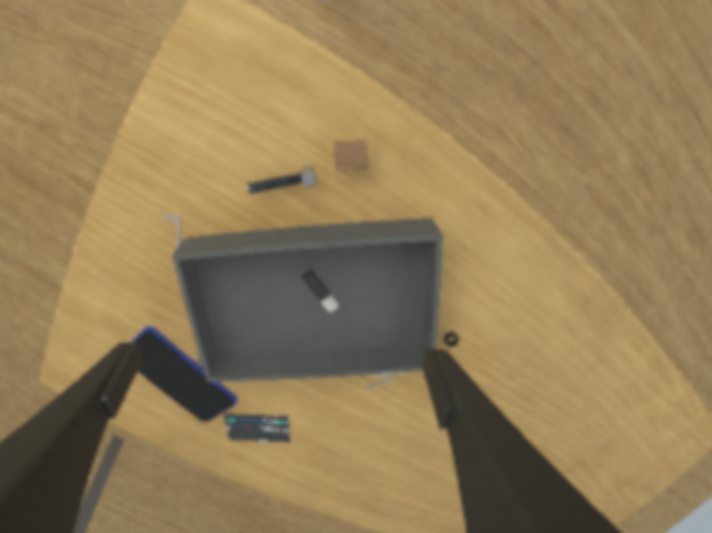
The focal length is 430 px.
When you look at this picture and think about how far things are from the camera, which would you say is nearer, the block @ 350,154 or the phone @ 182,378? The block
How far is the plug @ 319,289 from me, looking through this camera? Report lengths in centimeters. 42cm
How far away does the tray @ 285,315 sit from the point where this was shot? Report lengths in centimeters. 45cm
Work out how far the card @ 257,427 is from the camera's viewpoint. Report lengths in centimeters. 52cm
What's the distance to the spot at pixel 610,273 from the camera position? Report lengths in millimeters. 1499mm
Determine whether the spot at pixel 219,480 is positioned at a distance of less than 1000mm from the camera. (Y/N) N
